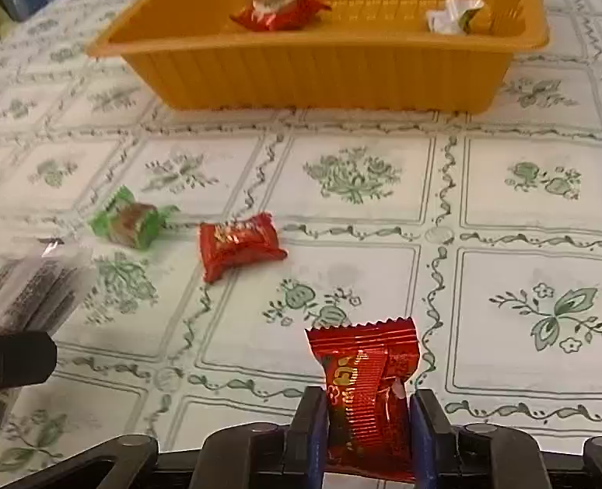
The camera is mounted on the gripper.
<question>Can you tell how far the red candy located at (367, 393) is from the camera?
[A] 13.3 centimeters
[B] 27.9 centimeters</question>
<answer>A</answer>
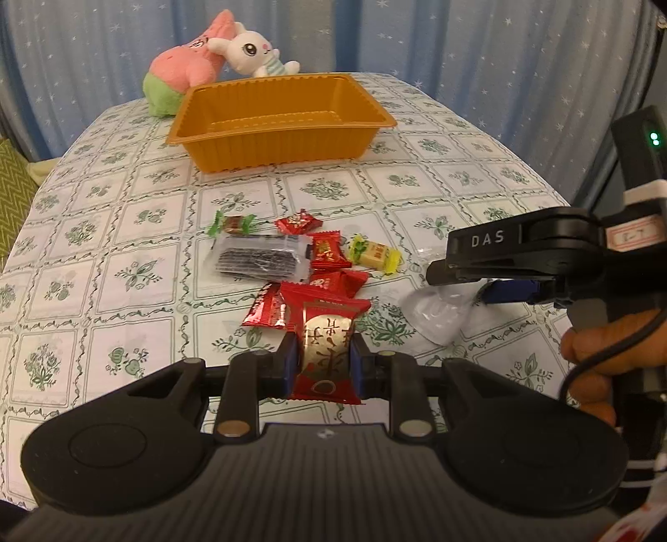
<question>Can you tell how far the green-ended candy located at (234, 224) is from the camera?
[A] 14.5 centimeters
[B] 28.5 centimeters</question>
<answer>B</answer>
